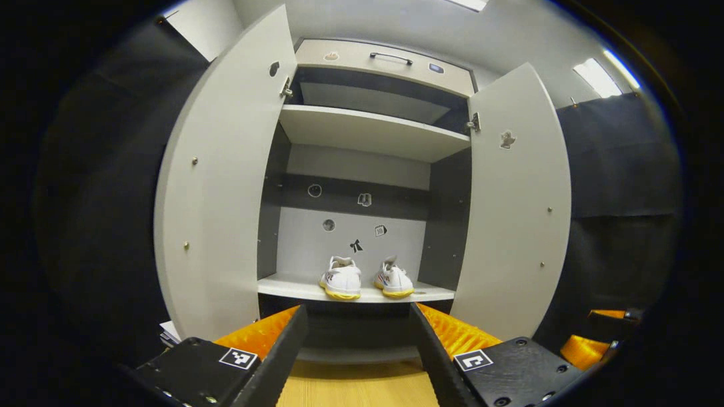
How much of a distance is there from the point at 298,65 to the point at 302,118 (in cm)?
16.6

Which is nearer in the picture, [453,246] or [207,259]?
[207,259]

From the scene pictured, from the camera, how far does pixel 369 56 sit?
16.26 inches

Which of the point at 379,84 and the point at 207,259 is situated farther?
the point at 379,84

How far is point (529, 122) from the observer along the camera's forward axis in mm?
252

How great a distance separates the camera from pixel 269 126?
1.171 ft

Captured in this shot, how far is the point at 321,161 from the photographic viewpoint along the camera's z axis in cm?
64.8

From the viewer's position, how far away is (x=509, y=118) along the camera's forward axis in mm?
306

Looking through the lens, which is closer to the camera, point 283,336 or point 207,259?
point 283,336

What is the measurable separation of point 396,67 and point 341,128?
0.764 feet

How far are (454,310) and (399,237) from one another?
0.324 meters

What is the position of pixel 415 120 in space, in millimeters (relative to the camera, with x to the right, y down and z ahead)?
(177, -319, 657)

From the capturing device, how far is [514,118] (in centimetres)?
29.1

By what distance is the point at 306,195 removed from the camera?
642mm

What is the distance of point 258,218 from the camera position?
0.375 metres

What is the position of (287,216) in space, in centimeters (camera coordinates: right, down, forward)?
(-23.4, 4.5, 63.4)

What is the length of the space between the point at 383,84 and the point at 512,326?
0.660 m
